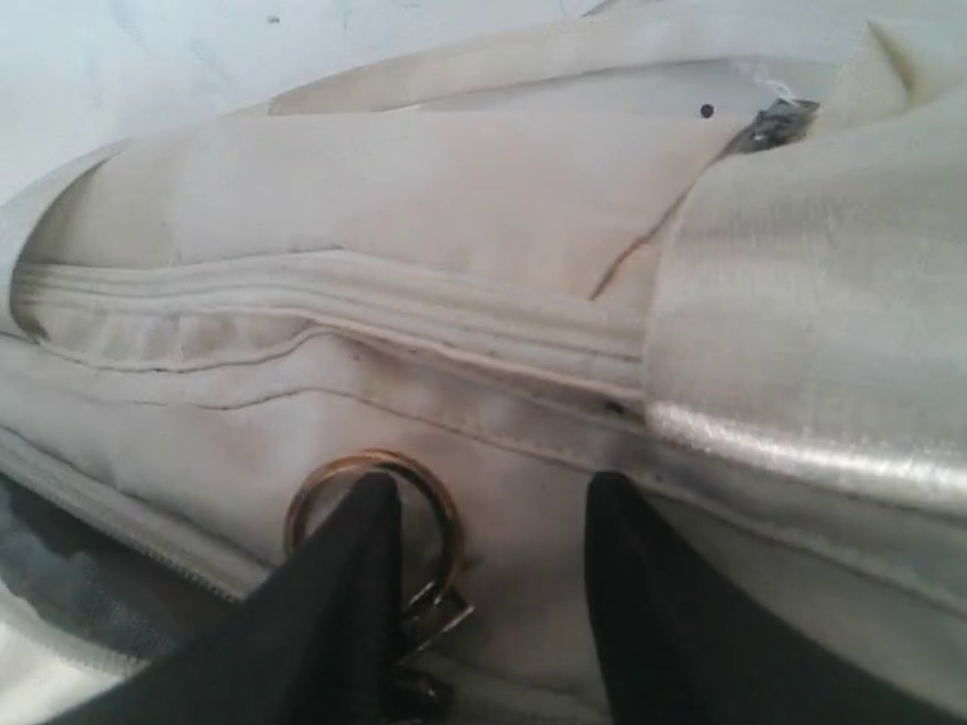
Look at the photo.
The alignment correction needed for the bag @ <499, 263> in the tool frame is 2 mm to the right and 37 mm up.
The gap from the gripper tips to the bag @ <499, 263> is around 45 mm.
